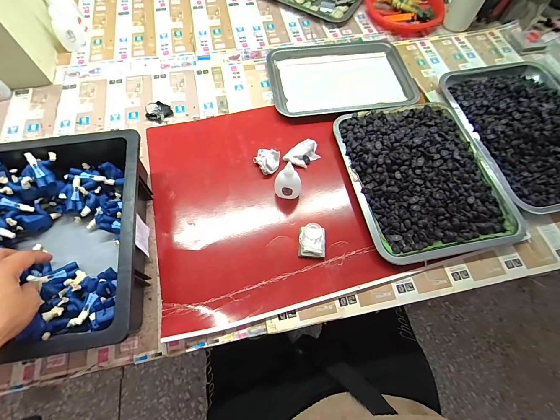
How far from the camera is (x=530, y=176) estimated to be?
47.5 centimetres

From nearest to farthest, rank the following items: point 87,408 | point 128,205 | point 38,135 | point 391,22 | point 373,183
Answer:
point 128,205 < point 373,183 < point 38,135 < point 391,22 < point 87,408

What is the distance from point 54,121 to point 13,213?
0.24 metres

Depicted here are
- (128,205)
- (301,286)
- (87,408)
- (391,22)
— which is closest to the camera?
(128,205)

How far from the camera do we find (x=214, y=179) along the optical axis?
19.68 inches

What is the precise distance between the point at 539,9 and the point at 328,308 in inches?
32.61

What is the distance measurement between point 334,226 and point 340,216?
0.02 m

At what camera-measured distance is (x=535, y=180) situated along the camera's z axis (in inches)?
18.54

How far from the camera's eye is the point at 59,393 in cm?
93.3

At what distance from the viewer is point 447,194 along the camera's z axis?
17.65 inches

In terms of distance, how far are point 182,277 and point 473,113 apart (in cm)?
61.4

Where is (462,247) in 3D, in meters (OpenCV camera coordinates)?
(0.301, 0.062, 0.443)

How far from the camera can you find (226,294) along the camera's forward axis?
0.41 metres

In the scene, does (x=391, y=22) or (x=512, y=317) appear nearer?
(x=391, y=22)

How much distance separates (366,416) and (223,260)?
29.5cm

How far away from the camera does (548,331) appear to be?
3.484 ft

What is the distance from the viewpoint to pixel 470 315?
3.466 feet

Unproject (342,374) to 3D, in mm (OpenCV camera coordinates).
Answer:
(101, 269, 437)

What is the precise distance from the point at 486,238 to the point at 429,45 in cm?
48.8

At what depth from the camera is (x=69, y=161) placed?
442 millimetres

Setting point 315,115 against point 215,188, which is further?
point 315,115

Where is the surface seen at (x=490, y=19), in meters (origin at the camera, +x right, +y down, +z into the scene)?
(0.529, -0.478, 0.674)
